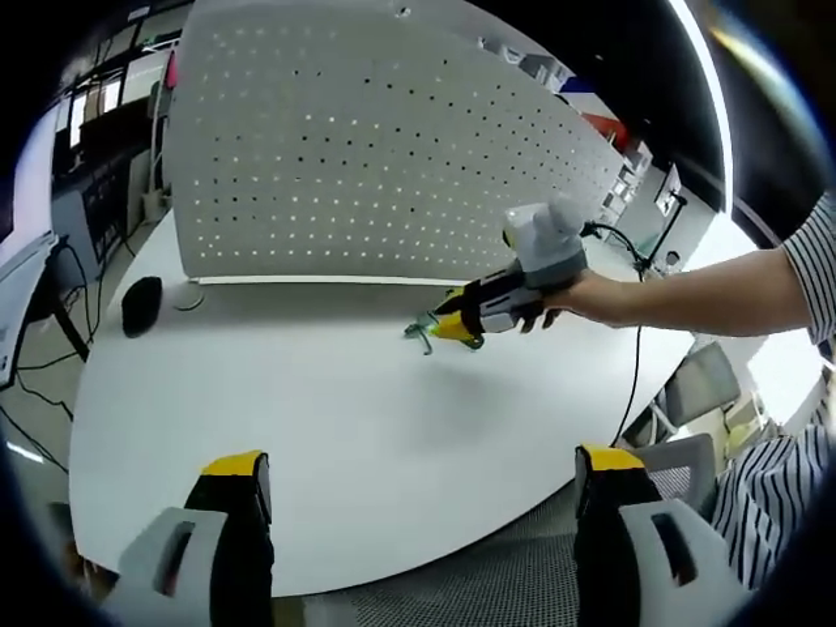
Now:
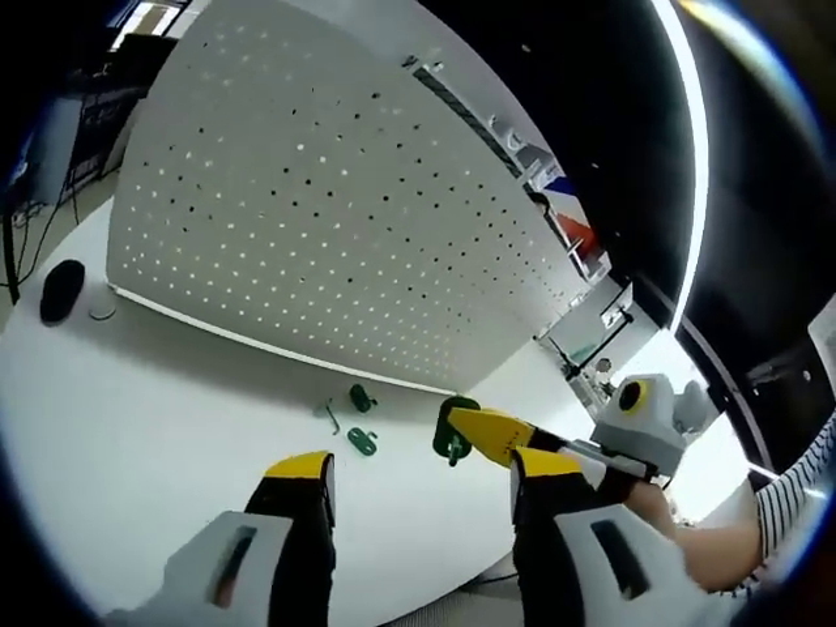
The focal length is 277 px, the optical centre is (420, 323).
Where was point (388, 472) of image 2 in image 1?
[498, 361]
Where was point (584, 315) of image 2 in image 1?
[641, 207]
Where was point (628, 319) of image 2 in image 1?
[682, 202]
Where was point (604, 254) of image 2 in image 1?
[641, 144]
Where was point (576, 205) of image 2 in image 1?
[597, 101]
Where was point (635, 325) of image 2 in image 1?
[690, 208]
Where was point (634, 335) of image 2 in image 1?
[692, 219]
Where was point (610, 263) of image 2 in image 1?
[650, 152]
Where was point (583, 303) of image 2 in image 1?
[636, 197]
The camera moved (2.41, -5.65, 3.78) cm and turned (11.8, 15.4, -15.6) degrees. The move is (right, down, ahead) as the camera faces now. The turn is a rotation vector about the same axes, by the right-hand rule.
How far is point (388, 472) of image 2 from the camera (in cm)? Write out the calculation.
Match in image 1: (498, 361)
Lens distortion: too large to triangulate
Estimated depth ≈ 34.2 cm
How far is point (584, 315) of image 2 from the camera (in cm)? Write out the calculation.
Match in image 1: (641, 207)
Lens distortion: too large to triangulate
Estimated depth ≈ 453.3 cm
